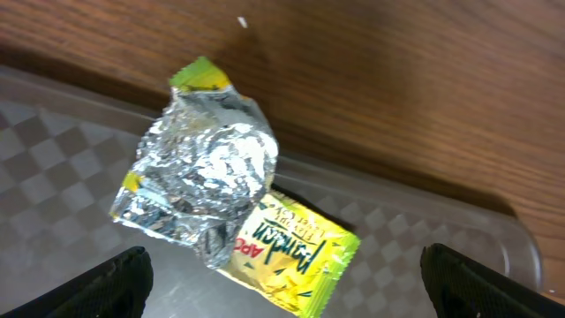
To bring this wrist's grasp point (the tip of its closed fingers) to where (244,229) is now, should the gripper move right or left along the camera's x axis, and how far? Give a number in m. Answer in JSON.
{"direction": "left", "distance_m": 0.022}

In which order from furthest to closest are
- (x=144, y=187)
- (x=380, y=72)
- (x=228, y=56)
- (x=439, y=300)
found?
1. (x=380, y=72)
2. (x=228, y=56)
3. (x=144, y=187)
4. (x=439, y=300)

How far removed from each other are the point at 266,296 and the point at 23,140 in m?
0.150

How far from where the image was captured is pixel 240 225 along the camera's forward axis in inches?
5.75

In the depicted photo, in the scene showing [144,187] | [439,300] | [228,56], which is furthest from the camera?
[228,56]

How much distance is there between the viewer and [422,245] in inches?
7.79

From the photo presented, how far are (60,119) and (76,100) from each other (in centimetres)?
1.4

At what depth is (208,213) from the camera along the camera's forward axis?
0.136m

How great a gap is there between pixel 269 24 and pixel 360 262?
0.525ft

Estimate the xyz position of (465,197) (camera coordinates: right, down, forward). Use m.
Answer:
(0.131, 0.027, 0.207)

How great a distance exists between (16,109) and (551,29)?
0.350 meters

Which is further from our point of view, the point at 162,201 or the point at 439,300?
the point at 162,201

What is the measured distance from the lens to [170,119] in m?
0.120

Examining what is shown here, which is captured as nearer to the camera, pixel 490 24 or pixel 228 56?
pixel 228 56

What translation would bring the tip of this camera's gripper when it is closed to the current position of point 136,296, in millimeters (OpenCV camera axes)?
(-46, 10, -5)

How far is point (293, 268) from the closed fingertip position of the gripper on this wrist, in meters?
0.080

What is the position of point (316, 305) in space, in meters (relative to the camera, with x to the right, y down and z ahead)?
(0.019, 0.088, 0.172)

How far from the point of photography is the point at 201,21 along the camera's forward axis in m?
0.159

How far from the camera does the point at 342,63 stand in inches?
7.07

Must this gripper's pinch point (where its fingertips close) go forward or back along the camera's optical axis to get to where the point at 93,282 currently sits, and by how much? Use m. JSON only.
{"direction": "back", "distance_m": 0.023}

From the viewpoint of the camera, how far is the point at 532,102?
0.215 meters

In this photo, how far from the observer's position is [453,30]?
196 mm

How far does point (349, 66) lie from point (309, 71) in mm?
27

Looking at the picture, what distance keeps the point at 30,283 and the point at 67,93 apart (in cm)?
10.0

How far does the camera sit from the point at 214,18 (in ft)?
0.527

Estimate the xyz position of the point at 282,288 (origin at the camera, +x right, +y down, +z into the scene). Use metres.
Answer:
(-0.001, 0.075, 0.167)

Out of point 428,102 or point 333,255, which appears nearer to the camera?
point 333,255
